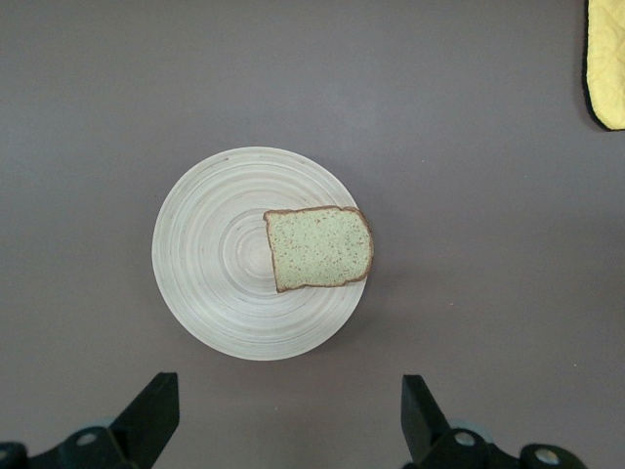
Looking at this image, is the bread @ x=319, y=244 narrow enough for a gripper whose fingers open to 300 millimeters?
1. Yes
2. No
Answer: 1
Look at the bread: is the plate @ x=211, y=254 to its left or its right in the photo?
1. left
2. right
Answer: 1
